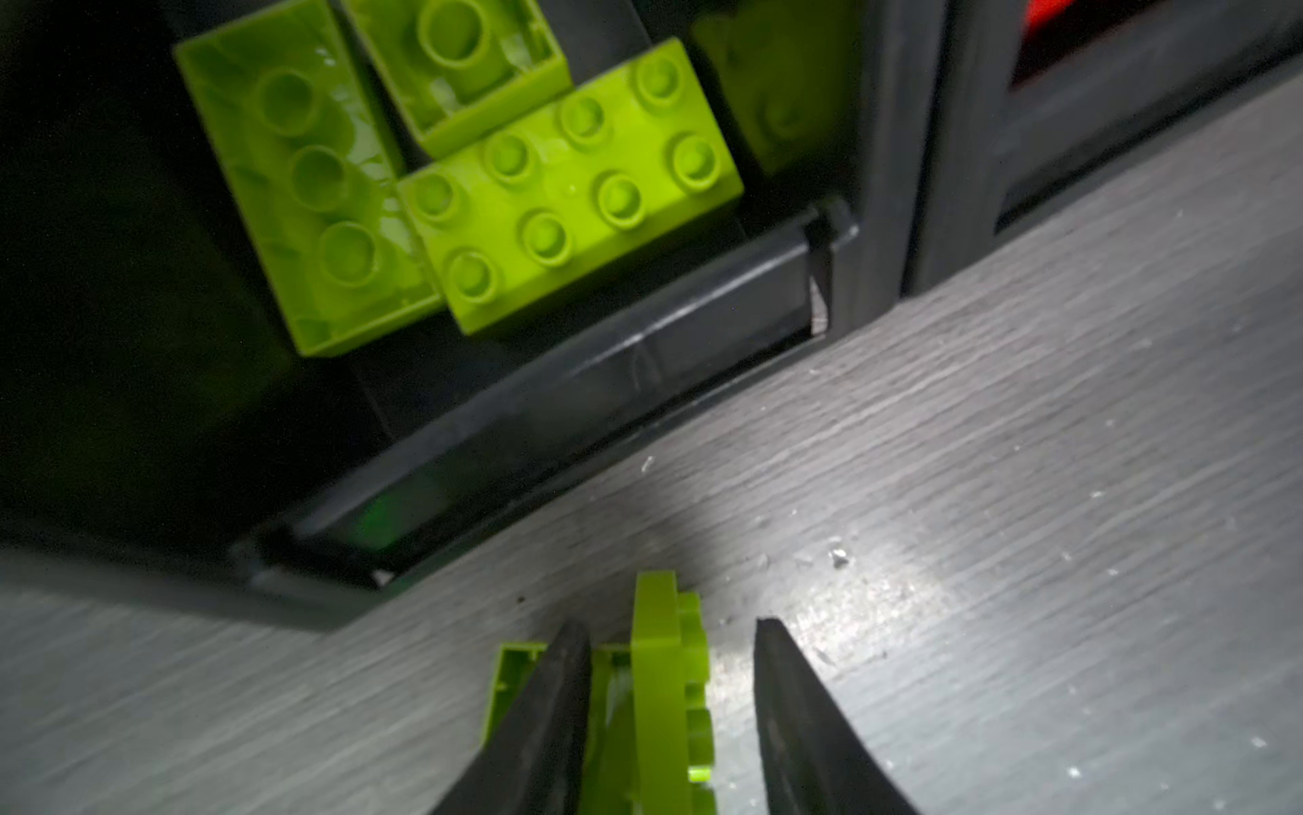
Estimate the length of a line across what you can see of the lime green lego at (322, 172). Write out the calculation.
Actual size: about 3.2 cm
Edges: (239, 207), (393, 143)
Size in the image = sqrt((393 - 239)^2 + (207 - 143)^2) = 167 px
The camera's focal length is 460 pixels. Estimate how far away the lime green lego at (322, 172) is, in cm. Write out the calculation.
Depth = focal length * actual size / size in the image = 460 * 3.2 / 167 = 8.8 cm
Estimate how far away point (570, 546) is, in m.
0.11
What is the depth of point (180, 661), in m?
0.11
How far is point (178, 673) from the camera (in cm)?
11.1
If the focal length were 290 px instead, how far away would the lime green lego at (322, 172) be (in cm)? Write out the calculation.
Depth = focal length * actual size / size in the image = 290 * 3.2 / 167 = 5.6 cm
